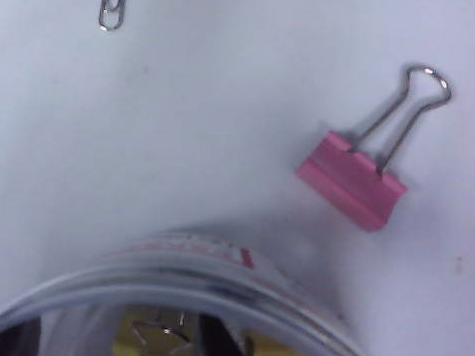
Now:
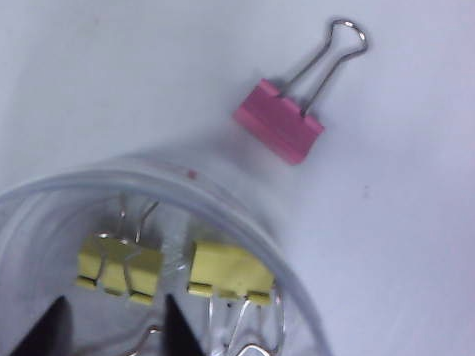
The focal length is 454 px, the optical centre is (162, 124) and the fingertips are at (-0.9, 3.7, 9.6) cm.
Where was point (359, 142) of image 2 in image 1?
[448, 206]
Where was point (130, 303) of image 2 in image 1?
out of view
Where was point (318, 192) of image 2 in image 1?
[401, 265]
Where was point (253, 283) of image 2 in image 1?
out of view
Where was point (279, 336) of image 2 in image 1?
out of view
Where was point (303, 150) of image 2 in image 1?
[382, 214]
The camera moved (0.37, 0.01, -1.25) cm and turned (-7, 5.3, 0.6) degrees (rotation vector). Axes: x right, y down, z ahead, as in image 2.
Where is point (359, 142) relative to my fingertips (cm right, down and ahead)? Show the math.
Match in image 1: (448, 206)
Lens distortion: small
With the camera's turn undone = (448, 206) rotated by (7, -5.3, -0.6) degrees = (390, 144)
Disparity in x = 390 − 359 = 31 px
Pixels from centre = 390 − 162 = 228 px
Depth = (focal length × move right − pixels from centre × move ahead) ÷ disparity = (454 × 0.37 − 228 × (-1.25)) ÷ 31 = (167.98 − (-285)) ÷ 31 = 452.98 ÷ 31 = 14.6 cm
Right of the camera = (x − centre x) × depth ÷ focal length = (359 − 162) × 14.6 ÷ 454 = 6.3 cm
Down from the camera = (y − centre y) × depth ÷ focal length = (142 − 124) × 14.6 ÷ 454 = 0.6 cm
From the fingertips = (right, down, depth) − fingertips = (6.3, 0.6, 14.6) − (-0.9, 3.7, 9.6) = (7.2, -3.1, 5.0) cm
Between the fingers? no
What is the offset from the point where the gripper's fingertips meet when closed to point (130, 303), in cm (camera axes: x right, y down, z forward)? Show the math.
Match in image 1: out of view, so can't triangulate
Depth ≈ 15.2 cm
Right of the camera = (x − centre x) × depth ÷ focal length = (130 − 162) × 15.2 ÷ 454 = -1.1 cm
Down from the camera = (y − centre y) × depth ÷ focal length = (303 − 124) × 15.2 ÷ 454 = 6.0 cm
From the fingertips = (right, down, depth) − fingertips = (-1.1, 6.0, 15.2) − (-0.9, 3.7, 9.6) = (-0.2, 2.3, 5.6) cm
Between the fingers? no
